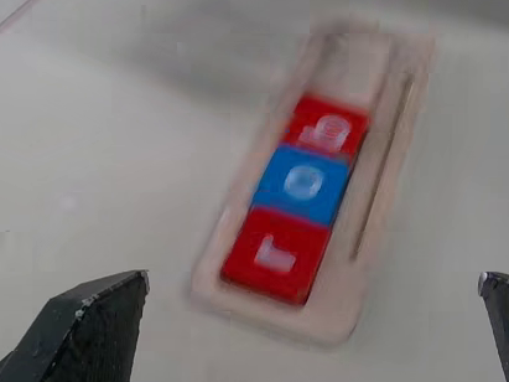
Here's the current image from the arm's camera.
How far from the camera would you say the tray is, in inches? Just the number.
7
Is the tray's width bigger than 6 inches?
no
